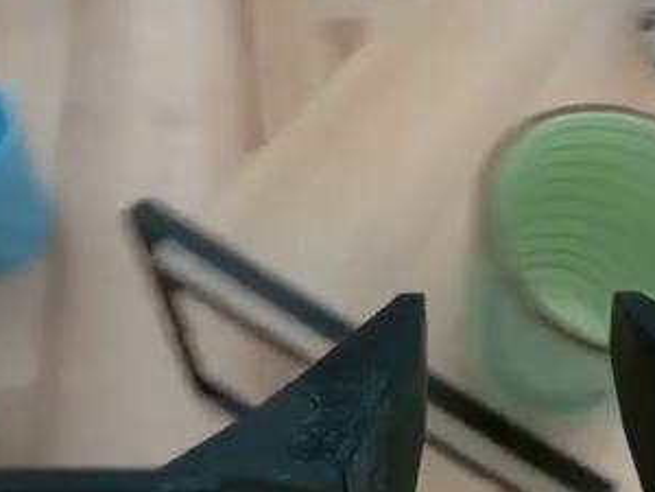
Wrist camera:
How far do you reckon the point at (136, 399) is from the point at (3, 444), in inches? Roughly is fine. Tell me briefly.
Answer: Between the point at (136, 399) and the point at (3, 444), the distance is 3 in.
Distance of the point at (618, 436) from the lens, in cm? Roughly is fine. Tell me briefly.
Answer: The distance from the camera to the point at (618, 436) is 24 cm.
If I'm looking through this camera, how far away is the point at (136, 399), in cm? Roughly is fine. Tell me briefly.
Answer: The camera sees the point at (136, 399) at a depth of 44 cm.
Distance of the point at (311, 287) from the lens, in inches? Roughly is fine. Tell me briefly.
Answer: The point at (311, 287) appears at a camera distance of 12 in.
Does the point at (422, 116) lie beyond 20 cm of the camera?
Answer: yes
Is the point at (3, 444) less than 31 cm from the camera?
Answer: no
